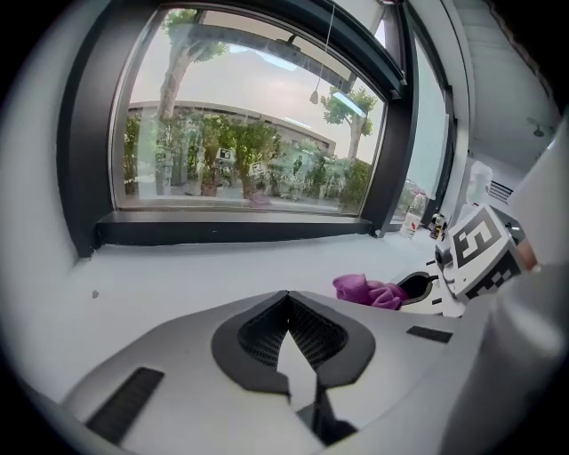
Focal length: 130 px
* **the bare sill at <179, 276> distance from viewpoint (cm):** 17.3
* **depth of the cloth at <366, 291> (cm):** 15.8
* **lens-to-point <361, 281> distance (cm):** 16.7
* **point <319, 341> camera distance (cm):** 6.3
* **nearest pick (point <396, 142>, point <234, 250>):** point <234, 250>
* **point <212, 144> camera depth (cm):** 27.1
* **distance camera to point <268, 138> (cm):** 31.9
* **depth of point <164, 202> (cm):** 26.3
